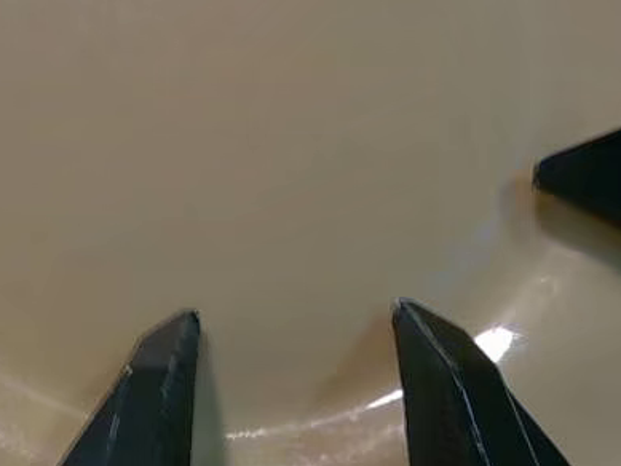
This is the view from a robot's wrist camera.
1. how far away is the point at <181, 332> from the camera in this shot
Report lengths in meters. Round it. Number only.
0.10
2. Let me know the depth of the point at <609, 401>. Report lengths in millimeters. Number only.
109
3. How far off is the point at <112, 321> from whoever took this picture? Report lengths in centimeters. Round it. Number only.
11
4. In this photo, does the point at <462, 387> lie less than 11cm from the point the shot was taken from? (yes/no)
yes
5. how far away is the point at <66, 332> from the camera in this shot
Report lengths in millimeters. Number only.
108
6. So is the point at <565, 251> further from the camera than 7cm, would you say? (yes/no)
yes
